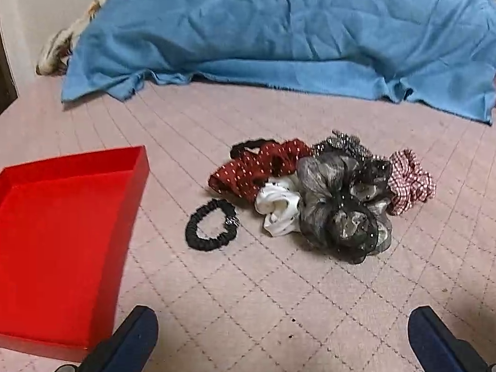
Operator: Given the thin black scrunchie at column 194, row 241, is the blue cloth at column 341, row 12 down or up from it in the picture?
Robot: up
Operator: is a 8 centimeters opening between the fingers wide enough for the thin black scrunchie? Answer yes or no.
Robot: yes
Operator: To get the thin black scrunchie over to the red tray at column 45, row 216, would it have to go right or left in the image?
Robot: left
Operator: Toward which side of the frame must the red tray at column 45, row 216 be moved to get to the blue cloth at column 341, row 12? Say left or right.
Robot: right
Operator: The blue cloth at column 341, row 12 remains still. In the picture, must the red tray at column 45, row 216 travel down or up to get to it?
Robot: up
